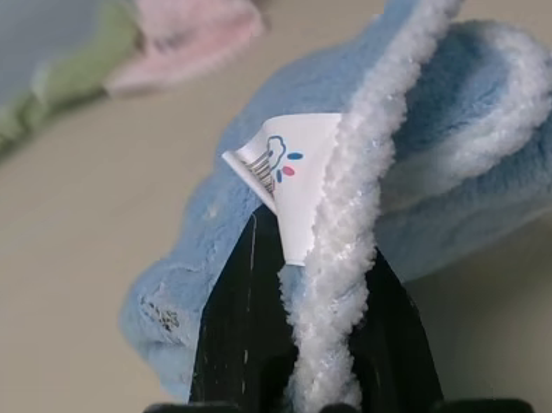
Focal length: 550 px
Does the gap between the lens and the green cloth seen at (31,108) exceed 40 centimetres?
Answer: yep
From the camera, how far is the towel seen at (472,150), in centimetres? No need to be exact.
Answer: Roughly 11 centimetres from the viewpoint.
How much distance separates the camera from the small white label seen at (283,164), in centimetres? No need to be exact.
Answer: The small white label seen at (283,164) sits about 11 centimetres away.
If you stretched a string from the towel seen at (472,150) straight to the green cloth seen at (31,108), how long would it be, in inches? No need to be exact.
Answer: Estimated: 24 inches.
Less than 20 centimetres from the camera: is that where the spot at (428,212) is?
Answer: yep
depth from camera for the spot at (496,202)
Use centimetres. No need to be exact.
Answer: 13 centimetres, roughly.
